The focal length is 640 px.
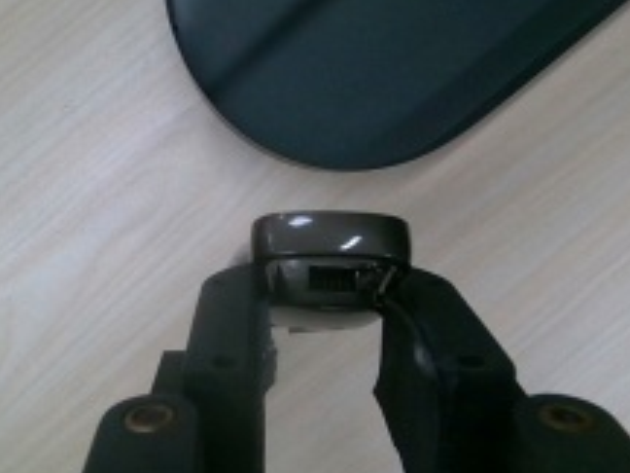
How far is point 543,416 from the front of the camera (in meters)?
0.073

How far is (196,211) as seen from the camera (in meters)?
0.283

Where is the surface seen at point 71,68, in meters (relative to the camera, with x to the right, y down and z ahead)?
(-0.107, -0.073, 0.274)

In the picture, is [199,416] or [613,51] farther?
[613,51]

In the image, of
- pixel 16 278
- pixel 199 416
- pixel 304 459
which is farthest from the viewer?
pixel 304 459

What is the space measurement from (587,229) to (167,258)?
0.639ft

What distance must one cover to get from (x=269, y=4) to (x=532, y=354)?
200mm

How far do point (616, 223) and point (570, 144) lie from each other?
43 millimetres

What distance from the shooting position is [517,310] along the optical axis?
304mm

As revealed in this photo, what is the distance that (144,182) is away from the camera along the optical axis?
280mm

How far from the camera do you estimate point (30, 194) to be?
274mm

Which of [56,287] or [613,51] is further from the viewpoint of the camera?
[613,51]

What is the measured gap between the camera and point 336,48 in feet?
0.940

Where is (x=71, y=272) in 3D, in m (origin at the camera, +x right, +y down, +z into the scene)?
(-0.111, 0.016, 0.278)

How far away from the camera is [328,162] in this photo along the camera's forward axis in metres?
0.287

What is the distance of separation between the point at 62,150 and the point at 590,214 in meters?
0.243

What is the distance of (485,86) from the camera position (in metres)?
0.294
